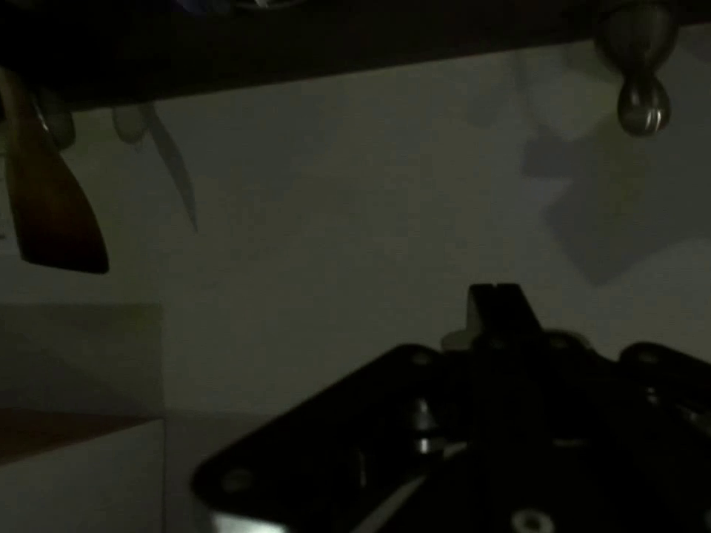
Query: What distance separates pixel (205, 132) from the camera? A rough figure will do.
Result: The camera is 58 centimeters from pixel (205, 132).
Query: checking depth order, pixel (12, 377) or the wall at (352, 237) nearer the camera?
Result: The wall at (352, 237), by the look of it.
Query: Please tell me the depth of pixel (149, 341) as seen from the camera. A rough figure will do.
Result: Depth: 58 centimeters.
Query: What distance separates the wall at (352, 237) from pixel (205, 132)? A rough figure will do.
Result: roughly 20 centimeters
